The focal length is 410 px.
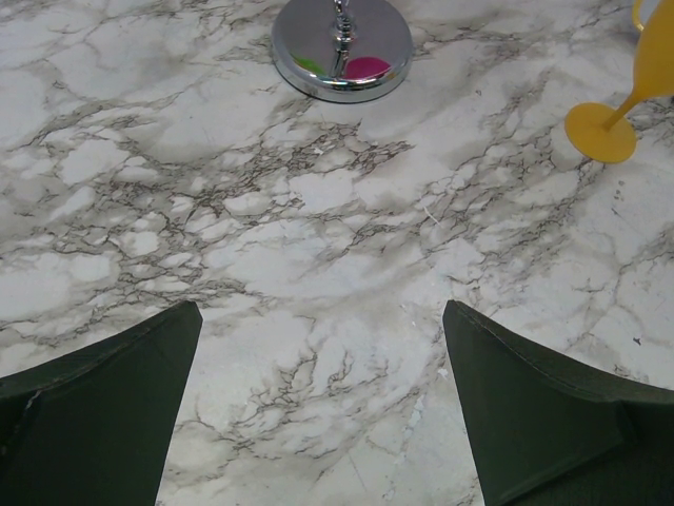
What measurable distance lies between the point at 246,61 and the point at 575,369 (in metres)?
0.429

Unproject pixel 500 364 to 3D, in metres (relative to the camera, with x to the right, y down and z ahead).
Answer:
(0.039, 0.026, 0.099)

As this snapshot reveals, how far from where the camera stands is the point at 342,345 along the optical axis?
1.060 ft

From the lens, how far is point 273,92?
1.341 ft

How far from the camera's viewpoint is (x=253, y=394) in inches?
11.99

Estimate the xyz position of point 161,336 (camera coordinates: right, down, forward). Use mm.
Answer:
(-51, 22, 117)

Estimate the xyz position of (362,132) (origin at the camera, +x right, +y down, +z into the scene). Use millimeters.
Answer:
(22, -122, 399)

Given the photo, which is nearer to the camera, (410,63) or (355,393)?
(355,393)

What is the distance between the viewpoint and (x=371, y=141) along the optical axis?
396 mm

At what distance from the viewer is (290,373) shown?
31.2 centimetres

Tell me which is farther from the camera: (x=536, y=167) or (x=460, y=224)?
(x=536, y=167)

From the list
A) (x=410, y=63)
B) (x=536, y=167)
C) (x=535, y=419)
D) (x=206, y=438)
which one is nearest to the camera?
(x=535, y=419)

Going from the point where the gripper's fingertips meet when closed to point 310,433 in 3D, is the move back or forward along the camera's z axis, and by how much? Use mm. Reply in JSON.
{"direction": "forward", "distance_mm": 149}

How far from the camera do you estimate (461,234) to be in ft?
1.205

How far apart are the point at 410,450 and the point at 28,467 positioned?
274mm

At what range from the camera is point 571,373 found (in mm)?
82

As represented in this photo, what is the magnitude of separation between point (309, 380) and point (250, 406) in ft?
0.153

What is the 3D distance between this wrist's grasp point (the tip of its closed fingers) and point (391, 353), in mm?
189

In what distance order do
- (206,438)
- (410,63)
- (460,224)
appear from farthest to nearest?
(410,63)
(460,224)
(206,438)

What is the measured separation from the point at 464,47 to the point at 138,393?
18.83 inches

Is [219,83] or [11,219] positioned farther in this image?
[219,83]

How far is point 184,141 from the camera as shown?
0.380 metres

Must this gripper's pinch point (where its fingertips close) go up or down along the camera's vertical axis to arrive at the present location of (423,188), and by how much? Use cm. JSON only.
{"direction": "up", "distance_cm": 8.3}

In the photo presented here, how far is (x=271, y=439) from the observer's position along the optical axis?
295 millimetres

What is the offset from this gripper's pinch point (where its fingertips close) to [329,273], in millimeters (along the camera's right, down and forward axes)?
(-3, -6, 195)

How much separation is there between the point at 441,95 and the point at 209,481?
15.84 inches

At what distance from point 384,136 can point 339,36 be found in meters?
0.116
